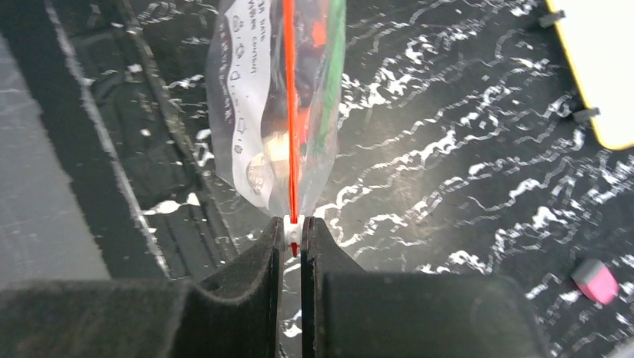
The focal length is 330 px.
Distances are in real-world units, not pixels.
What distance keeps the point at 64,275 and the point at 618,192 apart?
0.760 metres

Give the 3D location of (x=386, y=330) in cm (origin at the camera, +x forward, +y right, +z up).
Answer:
(3.0, 0.6, -1.4)

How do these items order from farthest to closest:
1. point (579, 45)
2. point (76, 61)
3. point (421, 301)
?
point (579, 45) → point (76, 61) → point (421, 301)

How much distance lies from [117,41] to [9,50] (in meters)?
0.105

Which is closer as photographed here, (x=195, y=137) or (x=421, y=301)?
(x=421, y=301)

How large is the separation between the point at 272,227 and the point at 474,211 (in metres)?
0.405

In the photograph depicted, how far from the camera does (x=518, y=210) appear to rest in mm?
474

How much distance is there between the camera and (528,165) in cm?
48.3

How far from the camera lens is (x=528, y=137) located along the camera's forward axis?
48.6 cm

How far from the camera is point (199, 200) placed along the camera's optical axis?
1.266ft

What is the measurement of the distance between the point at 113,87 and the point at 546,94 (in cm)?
58.7

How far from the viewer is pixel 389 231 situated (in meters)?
0.431

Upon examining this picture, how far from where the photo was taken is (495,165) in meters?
0.471

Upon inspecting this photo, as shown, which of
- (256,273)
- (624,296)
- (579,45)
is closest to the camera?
(256,273)

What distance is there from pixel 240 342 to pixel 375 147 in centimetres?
39.4

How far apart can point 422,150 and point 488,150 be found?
10.4 centimetres

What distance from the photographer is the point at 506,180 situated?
47.3 cm

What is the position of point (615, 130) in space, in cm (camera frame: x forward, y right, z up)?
(47.5, 42.5, 6.9)

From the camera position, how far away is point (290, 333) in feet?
1.299

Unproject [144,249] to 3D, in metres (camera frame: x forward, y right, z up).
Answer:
(0.367, -0.192, -0.078)

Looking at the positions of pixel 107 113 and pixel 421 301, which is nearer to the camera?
pixel 421 301

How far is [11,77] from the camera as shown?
1.155 ft

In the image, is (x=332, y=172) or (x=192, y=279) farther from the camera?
(x=332, y=172)
